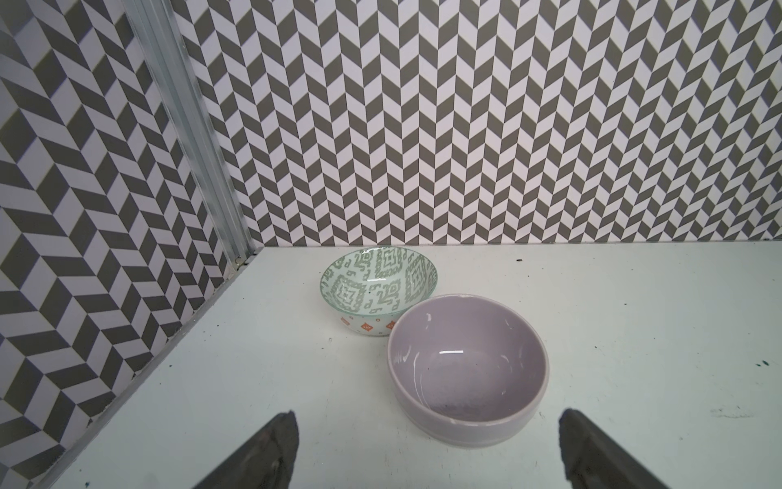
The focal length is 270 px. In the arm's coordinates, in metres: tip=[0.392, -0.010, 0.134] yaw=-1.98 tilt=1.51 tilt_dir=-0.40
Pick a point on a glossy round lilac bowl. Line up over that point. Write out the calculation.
Glossy round lilac bowl: pixel (466, 373)
Going straight down, the gripper lands: below the image
Gap right in the image ≈ 0.045 m
Gap up in the image ≈ 0.112 m
Image right, in the arm's axes = (cos(yaw), sin(yaw)) = (cos(-1.98), sin(-1.98)) = (-0.398, -0.917)
Image up, in the arm's axes = (-sin(yaw), cos(yaw)) = (0.917, -0.398)
Move = gap right × image right + gap up × image up = 0.045 × (-0.398, -0.917) + 0.112 × (0.917, -0.398) = (0.085, -0.086) m
Target = tip + move = (0.392, -0.010) + (0.085, -0.086) = (0.477, -0.096) m
Length of the move = √(0.085² + (-0.086)²) = 0.121 m
Lined up to begin with (within 0.02 m)? 0.121 ≥ 0.02, so no
